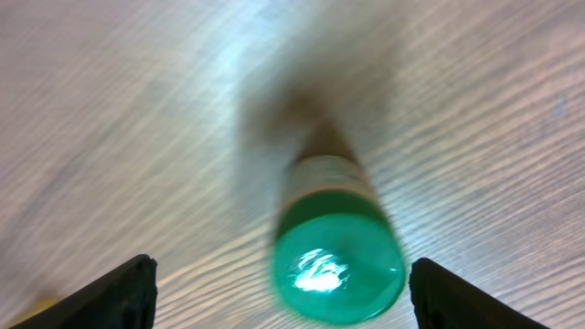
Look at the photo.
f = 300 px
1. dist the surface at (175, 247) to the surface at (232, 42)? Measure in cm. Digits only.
15.9
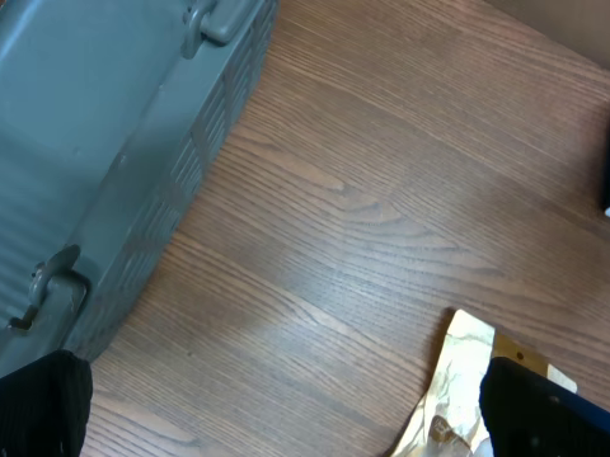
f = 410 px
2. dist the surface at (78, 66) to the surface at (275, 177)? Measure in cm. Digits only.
22.3
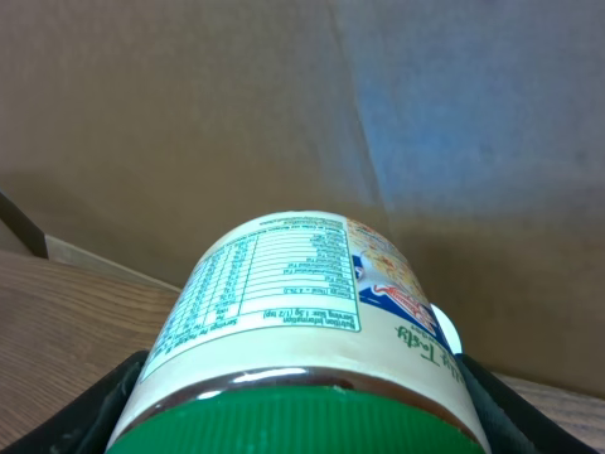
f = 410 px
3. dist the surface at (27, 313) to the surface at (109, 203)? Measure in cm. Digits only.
16.1
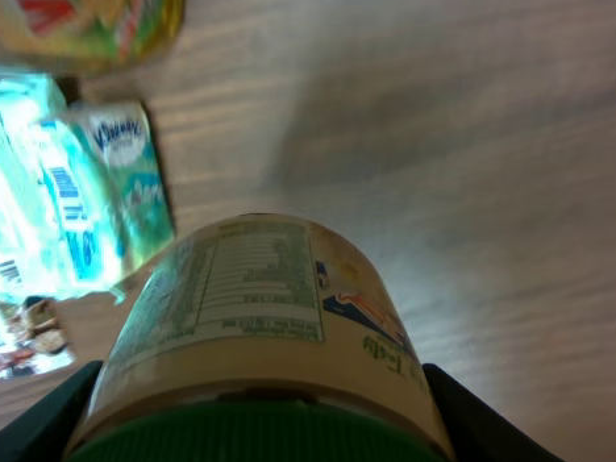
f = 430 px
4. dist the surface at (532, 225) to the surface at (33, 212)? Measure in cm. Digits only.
24.2
